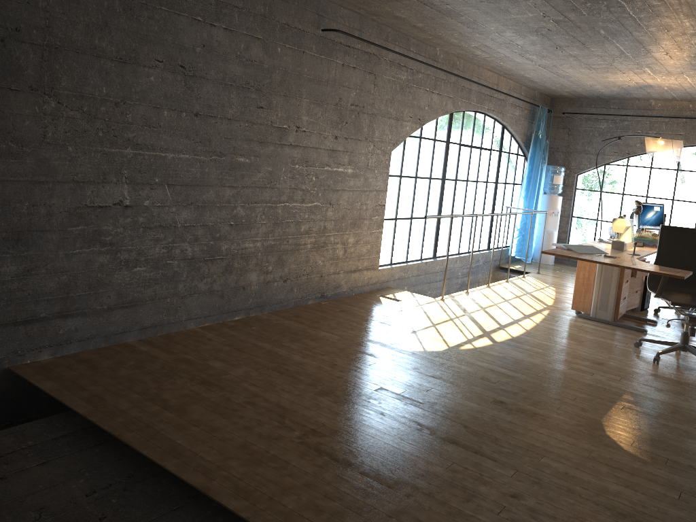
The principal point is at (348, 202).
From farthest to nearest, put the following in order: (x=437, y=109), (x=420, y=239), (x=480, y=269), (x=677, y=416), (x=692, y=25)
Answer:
1. (x=420, y=239)
2. (x=480, y=269)
3. (x=437, y=109)
4. (x=692, y=25)
5. (x=677, y=416)

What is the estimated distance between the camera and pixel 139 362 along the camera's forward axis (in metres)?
3.43

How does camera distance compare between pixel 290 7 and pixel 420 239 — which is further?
pixel 420 239

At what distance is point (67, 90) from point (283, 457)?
221cm

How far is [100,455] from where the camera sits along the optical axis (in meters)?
2.55

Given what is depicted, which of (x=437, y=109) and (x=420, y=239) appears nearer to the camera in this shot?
(x=437, y=109)

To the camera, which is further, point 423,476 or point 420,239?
point 420,239

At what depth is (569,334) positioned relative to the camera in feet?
16.5

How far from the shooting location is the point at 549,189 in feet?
29.4

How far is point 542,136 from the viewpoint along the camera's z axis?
28.2 feet

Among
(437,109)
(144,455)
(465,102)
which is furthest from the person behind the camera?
(465,102)

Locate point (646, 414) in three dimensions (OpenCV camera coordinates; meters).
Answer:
(1.72, 1.22, 3.46)

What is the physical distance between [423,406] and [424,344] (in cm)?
112

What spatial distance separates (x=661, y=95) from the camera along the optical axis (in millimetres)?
7891

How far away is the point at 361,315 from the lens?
4.97 m

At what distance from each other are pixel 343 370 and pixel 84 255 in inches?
65.4

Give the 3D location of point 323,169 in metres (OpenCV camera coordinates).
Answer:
(-0.21, -0.28, 5.07)

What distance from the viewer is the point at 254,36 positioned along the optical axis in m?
4.26

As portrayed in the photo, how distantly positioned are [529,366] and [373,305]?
5.31ft

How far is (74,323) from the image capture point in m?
3.45

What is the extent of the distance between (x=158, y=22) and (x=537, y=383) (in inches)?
127

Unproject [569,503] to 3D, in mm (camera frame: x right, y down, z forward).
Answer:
(893, 1213, 2415)

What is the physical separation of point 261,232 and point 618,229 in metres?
3.07
